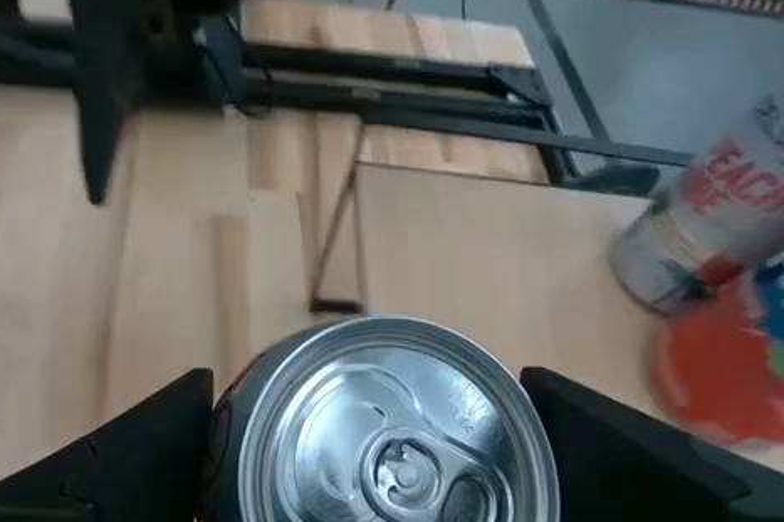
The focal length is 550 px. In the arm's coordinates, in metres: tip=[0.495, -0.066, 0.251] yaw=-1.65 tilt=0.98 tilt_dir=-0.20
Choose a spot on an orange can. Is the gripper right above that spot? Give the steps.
Orange can: pixel (757, 356)
Going straight down, the gripper lands at: (376, 388)
Gap right in the image ≈ 0.158 m
Gap up in the image ≈ 0.048 m
Image right, in the arm's axes = (cos(yaw), sin(yaw)) = (cos(-1.65), sin(-1.65)) = (-0.079, -0.997)
Image up, in the arm's axes = (-sin(yaw), cos(yaw)) = (0.997, -0.079)
Move = gap right × image right + gap up × image up = 0.158 × (-0.079, -0.997) + 0.048 × (0.997, -0.079) = (0.035, -0.161) m
Target = tip + move = (0.495, -0.066) + (0.035, -0.161) = (0.530, -0.227) m
Distance to move = √(0.035² + (-0.161)²) = 0.165 m
Lined up (within 0.02 m)? 0.165 ≥ 0.02, so no
